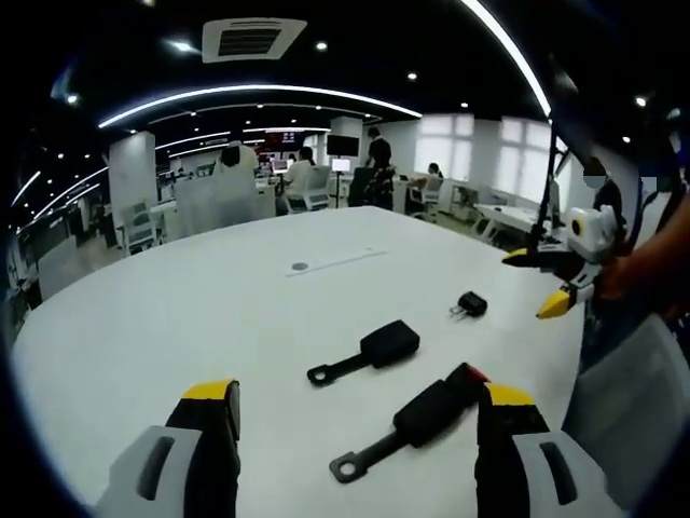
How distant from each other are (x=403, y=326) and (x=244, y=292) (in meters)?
0.330

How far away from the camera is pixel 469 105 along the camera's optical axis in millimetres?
3132

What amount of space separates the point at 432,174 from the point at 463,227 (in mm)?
1172

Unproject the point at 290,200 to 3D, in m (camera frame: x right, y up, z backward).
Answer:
(-0.854, 0.987, -2.722)

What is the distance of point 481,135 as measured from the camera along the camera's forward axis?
10.644 ft

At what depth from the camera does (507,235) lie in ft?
6.634

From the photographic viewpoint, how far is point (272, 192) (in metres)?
2.916

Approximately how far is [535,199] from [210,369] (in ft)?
14.203

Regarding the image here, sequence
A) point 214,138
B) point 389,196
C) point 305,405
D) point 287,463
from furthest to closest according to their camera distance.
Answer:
point 214,138
point 389,196
point 305,405
point 287,463

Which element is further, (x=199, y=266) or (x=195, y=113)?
(x=195, y=113)

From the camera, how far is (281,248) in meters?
0.662

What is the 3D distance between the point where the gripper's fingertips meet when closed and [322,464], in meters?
0.144

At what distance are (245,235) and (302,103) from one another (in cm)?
497.8

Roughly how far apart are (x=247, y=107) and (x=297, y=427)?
243.09 inches

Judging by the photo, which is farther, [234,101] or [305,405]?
[234,101]

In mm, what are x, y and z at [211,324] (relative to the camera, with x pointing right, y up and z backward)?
(-261, -84, -344)

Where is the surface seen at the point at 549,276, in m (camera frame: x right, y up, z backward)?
(0.639, 0.002, -0.562)

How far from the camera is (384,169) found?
2.833 meters

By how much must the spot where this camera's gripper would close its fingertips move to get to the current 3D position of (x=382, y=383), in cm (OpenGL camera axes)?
(2.8, -7.7, -15.3)

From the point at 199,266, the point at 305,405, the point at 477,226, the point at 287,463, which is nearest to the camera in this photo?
the point at 287,463

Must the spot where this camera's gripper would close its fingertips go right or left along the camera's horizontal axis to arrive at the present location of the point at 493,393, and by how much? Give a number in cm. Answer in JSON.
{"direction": "right", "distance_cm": 5.8}

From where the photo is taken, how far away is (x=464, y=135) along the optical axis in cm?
353.7

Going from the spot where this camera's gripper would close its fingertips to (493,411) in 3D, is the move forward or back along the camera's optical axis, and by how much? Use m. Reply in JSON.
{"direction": "back", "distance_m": 0.047}

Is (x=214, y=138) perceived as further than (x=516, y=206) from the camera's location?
Yes

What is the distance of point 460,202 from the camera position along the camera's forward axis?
13.124 feet

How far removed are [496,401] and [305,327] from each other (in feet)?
1.053

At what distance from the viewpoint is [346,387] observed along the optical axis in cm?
26.2
